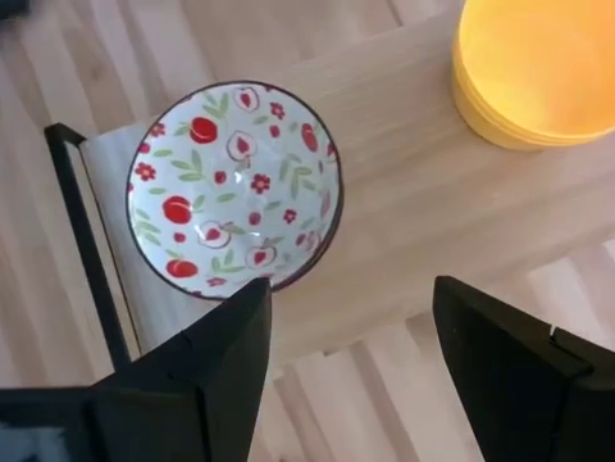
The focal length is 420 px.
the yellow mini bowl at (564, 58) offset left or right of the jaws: Right by 153 millimeters
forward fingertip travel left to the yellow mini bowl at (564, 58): 206 millimeters
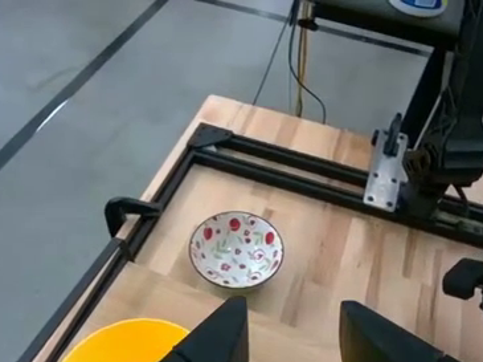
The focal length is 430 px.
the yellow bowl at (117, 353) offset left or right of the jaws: Left by 126 millimeters
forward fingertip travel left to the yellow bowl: 196 millimeters
